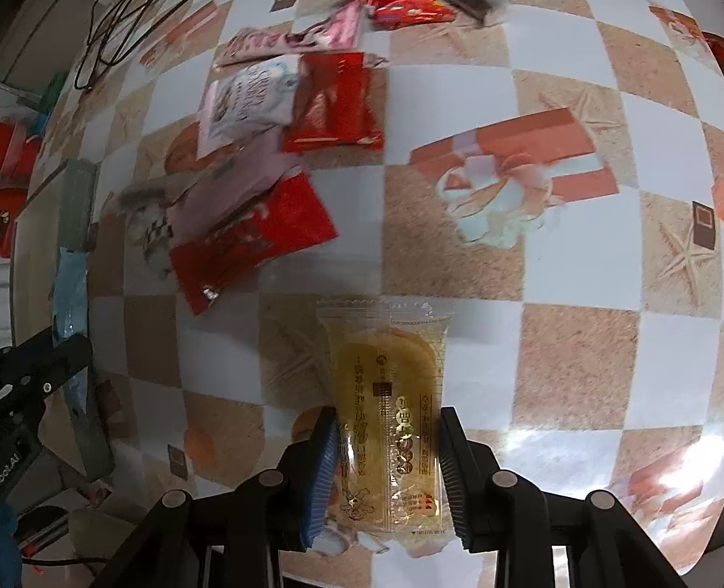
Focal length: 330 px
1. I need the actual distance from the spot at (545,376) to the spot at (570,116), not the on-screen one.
15.2 centimeters
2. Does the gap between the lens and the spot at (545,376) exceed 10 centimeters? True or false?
True
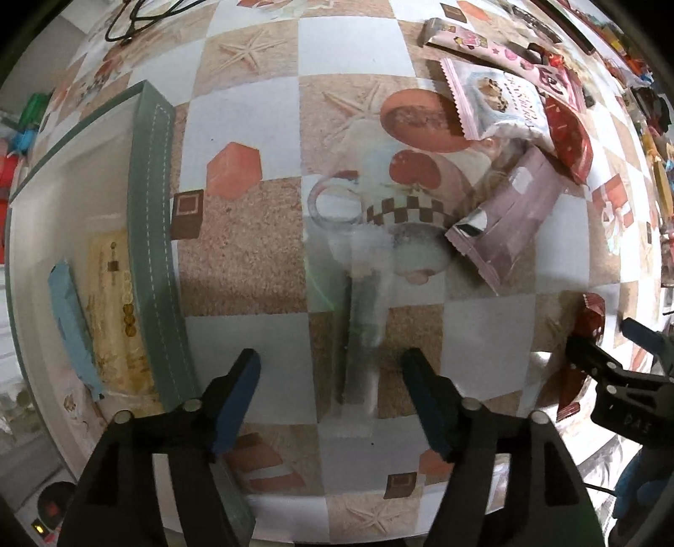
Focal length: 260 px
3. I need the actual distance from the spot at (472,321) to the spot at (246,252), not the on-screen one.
11.8 centimeters
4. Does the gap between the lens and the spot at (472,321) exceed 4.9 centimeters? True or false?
True
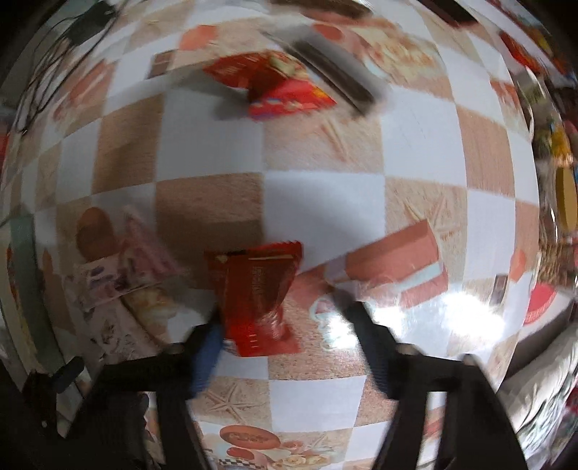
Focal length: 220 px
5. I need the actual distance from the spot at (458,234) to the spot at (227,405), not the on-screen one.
22.1 centimeters
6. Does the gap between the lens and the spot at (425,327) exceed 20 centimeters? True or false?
False
